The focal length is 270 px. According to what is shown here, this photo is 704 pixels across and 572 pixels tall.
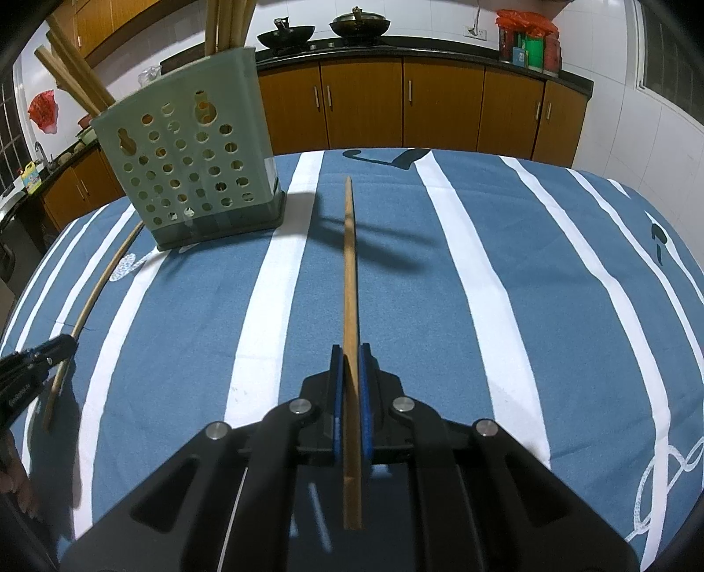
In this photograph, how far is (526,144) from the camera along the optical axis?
3.808 feet

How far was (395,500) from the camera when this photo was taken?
0.09 m

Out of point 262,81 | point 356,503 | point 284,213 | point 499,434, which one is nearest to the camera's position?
point 499,434

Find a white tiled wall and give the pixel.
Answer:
[637, 145]

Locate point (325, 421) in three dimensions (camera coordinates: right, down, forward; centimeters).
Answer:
(-0.7, 4.1, 7.4)

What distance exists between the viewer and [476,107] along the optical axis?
1052mm

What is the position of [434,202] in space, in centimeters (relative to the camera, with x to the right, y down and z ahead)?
(7.5, -7.5, 22.4)

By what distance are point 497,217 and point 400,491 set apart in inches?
8.66

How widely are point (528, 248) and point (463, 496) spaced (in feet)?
0.65

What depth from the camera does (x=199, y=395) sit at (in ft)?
0.41

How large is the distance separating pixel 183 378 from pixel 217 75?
184mm

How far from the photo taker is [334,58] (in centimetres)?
90.3

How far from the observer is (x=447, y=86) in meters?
0.99

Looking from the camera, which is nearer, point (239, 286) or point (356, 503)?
point (356, 503)

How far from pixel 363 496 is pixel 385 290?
0.377ft

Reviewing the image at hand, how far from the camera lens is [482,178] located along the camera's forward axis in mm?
256

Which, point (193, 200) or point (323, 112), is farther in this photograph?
point (323, 112)

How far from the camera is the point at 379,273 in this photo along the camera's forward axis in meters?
0.17
